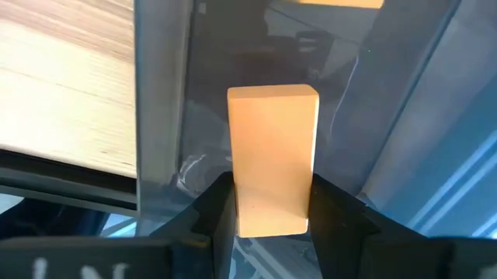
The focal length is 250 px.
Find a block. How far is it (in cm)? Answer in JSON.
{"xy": [272, 155], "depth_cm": 9.0}
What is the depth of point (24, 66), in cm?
12.2
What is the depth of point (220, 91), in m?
0.129
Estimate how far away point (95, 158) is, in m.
0.156
